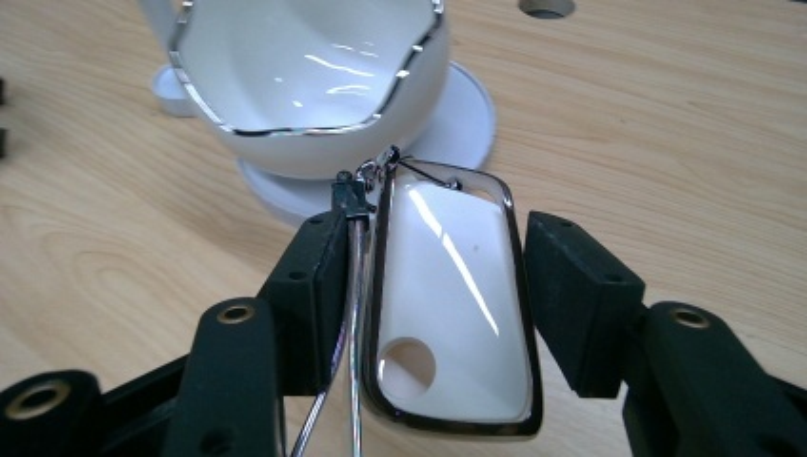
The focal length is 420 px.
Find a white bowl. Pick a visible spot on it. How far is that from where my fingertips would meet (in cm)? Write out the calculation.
Where the fingertips would meet: pixel (435, 252), depth ≈ 11.2 cm
White bowl: pixel (313, 75), depth ≈ 26.1 cm
Forward = object depth - fingertip depth = 26.1 - 11.2 = 14.9 cm
Right of the fingertips ≈ -6.5 cm
Down from the fingertips ≈ -10.3 cm
Distance = sqrt(forward^2 + right^2 + down^2) = sqrt(14.9^2 + (-6.5)^2 + (-10.3)^2) = 19.2 cm
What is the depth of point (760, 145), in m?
0.256
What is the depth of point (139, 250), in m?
0.236
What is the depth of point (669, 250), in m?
0.216
